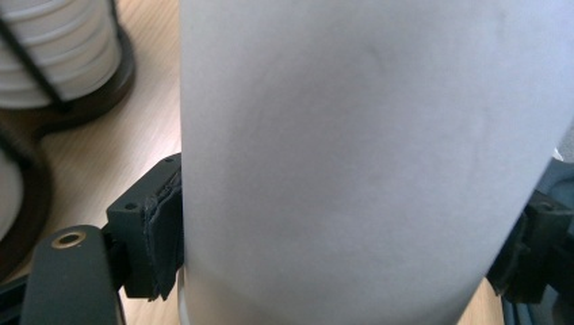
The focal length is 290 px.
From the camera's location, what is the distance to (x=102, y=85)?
0.596 feet

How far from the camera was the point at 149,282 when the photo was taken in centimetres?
6.4

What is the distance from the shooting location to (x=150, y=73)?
21.0 centimetres

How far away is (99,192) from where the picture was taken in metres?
0.17

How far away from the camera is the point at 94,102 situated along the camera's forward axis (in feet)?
0.58

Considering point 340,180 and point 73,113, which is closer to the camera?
point 340,180

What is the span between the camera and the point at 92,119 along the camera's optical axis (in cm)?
18.1

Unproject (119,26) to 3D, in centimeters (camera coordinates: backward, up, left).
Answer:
(-20.2, 9.5, 11.6)

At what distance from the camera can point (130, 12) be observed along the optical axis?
22.8 cm

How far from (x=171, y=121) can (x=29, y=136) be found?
7.5cm

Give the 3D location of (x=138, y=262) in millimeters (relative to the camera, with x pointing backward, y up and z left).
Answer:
(-62, -21, 32)

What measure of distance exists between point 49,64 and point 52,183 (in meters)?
0.06

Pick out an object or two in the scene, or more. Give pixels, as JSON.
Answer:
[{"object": "cup", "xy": [366, 156]}]

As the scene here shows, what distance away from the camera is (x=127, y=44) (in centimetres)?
20.2

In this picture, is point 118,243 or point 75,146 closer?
point 118,243

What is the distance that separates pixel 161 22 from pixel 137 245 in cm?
22.6

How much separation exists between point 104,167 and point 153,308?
0.09 m

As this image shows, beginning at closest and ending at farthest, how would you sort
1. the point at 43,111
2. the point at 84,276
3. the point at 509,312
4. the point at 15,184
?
the point at 84,276
the point at 15,184
the point at 43,111
the point at 509,312
